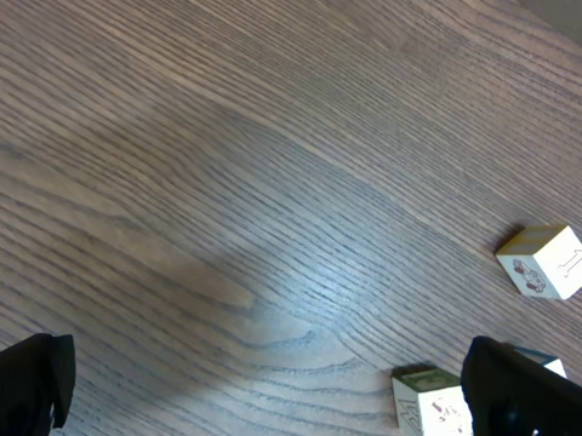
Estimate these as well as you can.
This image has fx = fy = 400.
To face the green-edged cube located at column 432, row 400 head-on, the hand should translate 9 centimeters right and 10 centimeters down.
The TCP must translate sideways to align with the whitish cube located at column 547, row 262, by 16 centimeters right.
Looking down the gripper's axis, the fingertips are behind the whitish cube located at column 547, row 262 by 11 centimeters.
